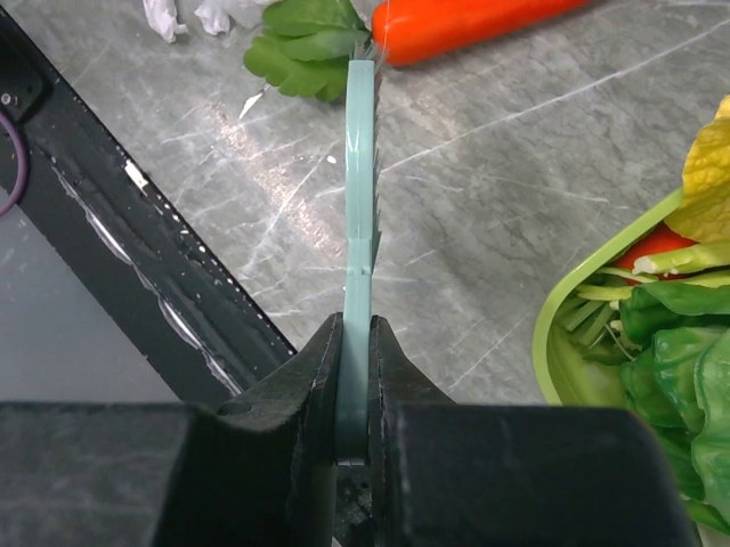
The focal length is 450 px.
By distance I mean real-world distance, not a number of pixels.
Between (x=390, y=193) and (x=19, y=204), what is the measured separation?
36.4cm

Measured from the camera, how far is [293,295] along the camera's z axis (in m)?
0.385

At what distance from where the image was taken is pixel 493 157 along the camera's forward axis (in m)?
0.344

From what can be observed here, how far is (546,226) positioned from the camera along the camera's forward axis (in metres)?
0.340

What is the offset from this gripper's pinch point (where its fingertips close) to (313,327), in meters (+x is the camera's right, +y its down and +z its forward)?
(-0.046, 0.030, 0.234)

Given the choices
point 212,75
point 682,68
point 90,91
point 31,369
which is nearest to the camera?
point 682,68

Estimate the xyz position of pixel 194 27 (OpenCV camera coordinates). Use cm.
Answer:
(-15.5, -21.1, 38.6)

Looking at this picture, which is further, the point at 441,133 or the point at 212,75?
the point at 212,75

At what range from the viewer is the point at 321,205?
374 mm

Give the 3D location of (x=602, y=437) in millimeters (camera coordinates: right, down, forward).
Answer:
(16, 12, 31)

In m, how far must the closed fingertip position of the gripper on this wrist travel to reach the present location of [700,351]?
0.159

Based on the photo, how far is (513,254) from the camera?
1.136 feet

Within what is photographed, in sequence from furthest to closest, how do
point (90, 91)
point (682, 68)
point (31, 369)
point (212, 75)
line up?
point (31, 369) → point (90, 91) → point (212, 75) → point (682, 68)

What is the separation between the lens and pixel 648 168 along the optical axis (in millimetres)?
323

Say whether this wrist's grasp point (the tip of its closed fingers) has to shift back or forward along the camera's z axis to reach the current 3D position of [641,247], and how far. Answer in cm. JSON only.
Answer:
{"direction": "forward", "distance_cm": 13.0}

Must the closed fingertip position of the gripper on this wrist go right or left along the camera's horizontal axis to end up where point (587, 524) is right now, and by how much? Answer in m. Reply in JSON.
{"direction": "right", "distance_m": 0.019}

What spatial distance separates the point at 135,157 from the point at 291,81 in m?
0.178

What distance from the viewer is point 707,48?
0.310 meters

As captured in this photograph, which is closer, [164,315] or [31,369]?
[164,315]

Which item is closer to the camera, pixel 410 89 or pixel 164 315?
pixel 410 89

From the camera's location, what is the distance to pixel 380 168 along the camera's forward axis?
1.185 ft

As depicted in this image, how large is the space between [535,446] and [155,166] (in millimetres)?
439

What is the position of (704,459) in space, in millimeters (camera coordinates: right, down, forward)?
(134, 77, 180)

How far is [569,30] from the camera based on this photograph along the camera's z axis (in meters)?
0.326

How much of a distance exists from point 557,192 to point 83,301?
43.3 cm

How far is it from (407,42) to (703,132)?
0.195 metres

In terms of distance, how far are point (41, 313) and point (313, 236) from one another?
28.9cm
